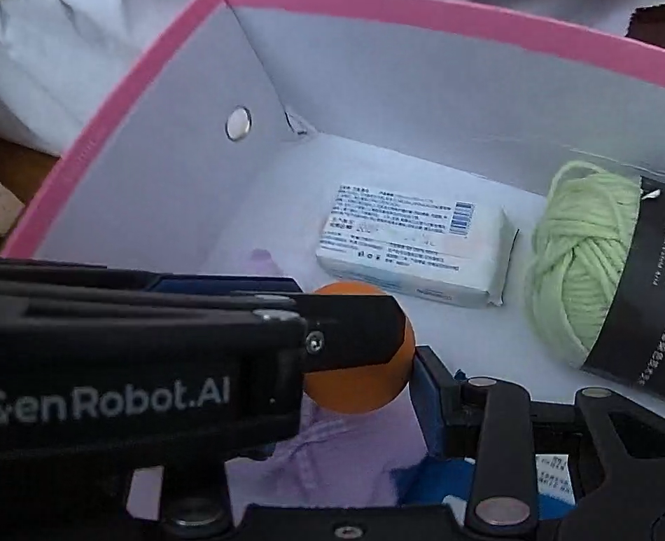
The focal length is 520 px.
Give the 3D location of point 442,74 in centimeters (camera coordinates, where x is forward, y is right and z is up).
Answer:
(18.9, 4.2, 7.5)

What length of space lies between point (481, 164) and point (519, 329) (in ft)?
0.25

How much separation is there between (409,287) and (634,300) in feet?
0.33

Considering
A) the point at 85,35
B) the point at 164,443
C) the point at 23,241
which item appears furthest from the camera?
the point at 85,35

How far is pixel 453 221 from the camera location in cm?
21.8

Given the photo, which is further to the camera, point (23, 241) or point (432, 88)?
point (432, 88)

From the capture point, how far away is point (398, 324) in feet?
0.44

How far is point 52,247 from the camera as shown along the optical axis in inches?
7.36

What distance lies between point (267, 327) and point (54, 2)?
288 mm

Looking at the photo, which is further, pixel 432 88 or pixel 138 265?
pixel 138 265

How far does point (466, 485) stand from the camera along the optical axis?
17.7cm

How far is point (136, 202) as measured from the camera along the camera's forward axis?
21.9 cm

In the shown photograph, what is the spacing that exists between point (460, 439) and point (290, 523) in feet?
0.16

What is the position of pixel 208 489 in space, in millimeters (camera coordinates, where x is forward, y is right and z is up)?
(67, -17, -31)

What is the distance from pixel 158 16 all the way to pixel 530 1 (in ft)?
0.64

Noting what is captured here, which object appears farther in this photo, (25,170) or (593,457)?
(25,170)

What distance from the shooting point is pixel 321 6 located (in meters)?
0.19

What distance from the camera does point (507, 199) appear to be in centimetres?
23.2

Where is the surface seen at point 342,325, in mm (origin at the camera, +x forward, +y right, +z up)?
(123, 2, -13)

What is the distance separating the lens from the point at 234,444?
0.232ft

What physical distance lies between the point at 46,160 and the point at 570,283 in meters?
0.39

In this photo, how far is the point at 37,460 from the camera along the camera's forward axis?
0.05 meters

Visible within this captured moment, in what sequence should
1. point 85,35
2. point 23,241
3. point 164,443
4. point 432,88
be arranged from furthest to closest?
1. point 85,35
2. point 432,88
3. point 23,241
4. point 164,443
